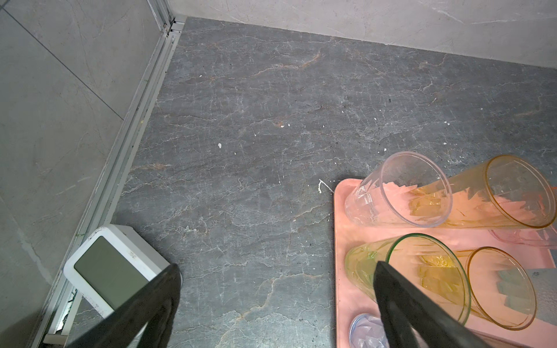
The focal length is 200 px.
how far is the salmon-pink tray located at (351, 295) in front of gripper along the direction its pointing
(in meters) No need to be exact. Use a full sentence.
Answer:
The forward distance from the fingertips along the gripper's axis to the salmon-pink tray located at (351, 295) is 0.12 meters.
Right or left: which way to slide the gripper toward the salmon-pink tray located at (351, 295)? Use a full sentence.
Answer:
Relative to the end effector, the salmon-pink tray located at (351, 295) falls on the right.
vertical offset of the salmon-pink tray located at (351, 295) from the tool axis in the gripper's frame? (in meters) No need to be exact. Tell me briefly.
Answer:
You'd move 0.22 meters down.
